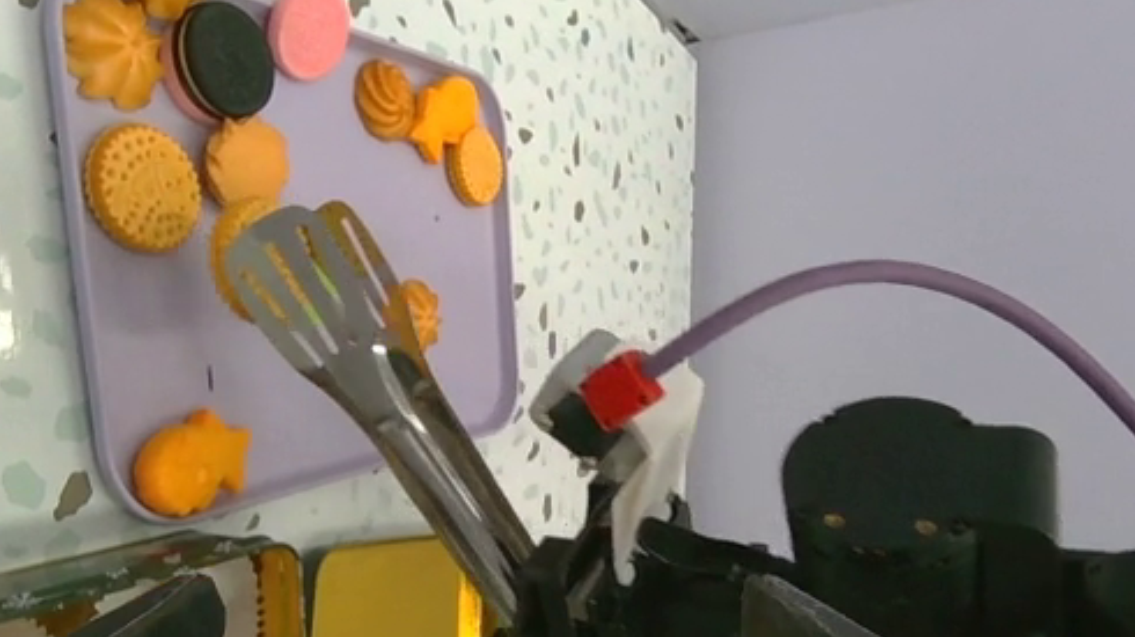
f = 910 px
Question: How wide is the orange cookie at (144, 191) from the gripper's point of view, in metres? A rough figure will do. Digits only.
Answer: 0.05

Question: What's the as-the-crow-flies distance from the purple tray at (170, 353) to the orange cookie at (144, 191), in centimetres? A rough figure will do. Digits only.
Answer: 6

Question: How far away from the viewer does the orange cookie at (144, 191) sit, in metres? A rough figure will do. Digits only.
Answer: 0.35

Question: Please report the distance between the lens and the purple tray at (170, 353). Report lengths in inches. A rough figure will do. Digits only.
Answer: 15

